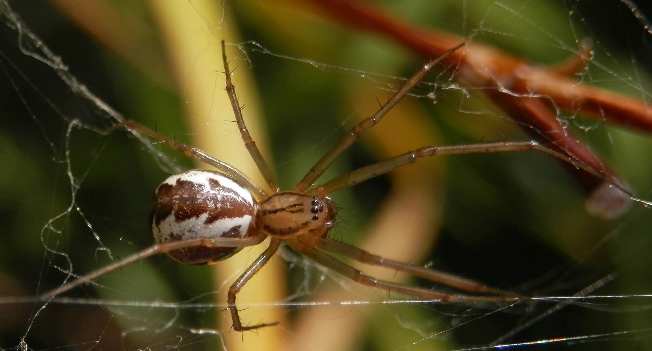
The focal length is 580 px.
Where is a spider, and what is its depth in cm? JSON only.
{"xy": [286, 217], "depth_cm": 1.9}
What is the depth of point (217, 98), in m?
0.02
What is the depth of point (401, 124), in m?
0.02
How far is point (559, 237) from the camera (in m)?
0.02
